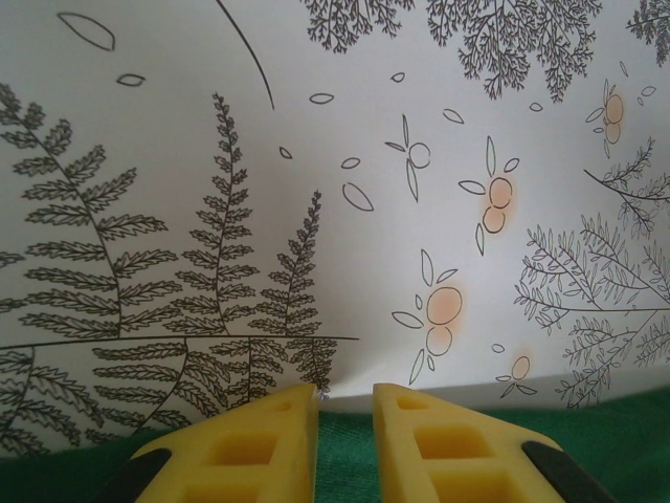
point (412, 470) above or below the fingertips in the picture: below
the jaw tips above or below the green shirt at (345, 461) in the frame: above
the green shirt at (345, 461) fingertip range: 1.8 cm
